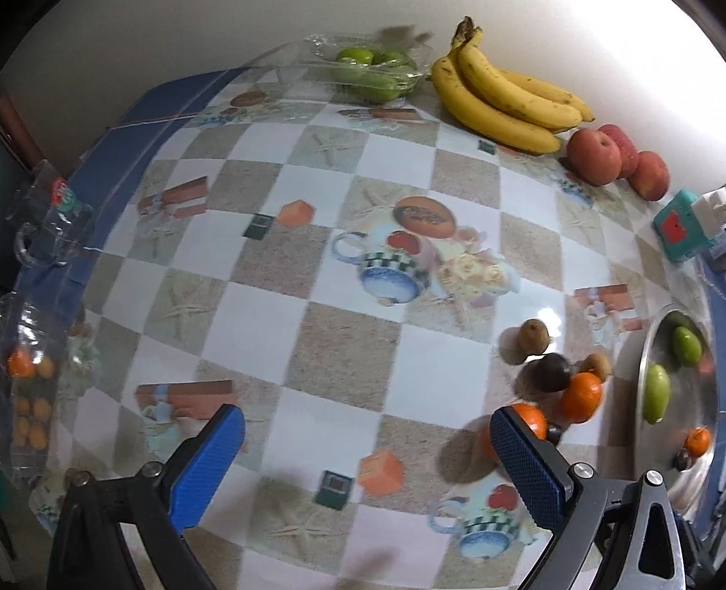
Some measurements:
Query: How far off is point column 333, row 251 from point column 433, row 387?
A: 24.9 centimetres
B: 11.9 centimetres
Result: B
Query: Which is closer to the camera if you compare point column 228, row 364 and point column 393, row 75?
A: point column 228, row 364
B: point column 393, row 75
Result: A
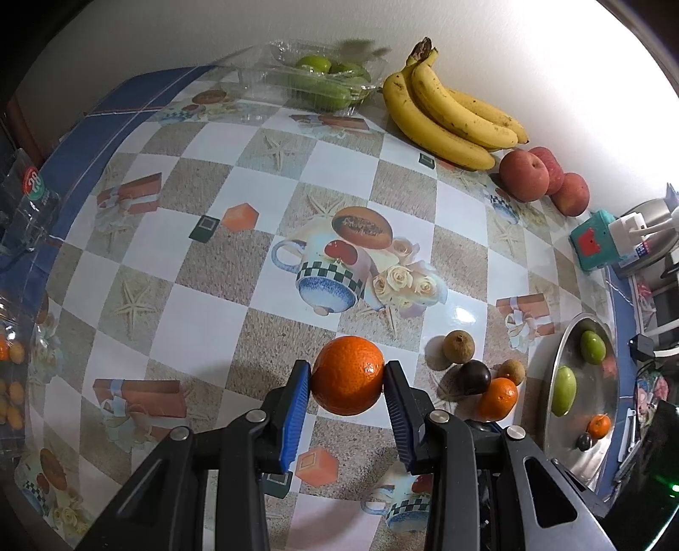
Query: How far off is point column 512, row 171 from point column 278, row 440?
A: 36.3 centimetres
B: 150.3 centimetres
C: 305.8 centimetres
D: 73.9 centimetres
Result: A
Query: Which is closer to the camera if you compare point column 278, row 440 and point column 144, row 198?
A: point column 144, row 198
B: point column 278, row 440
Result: B
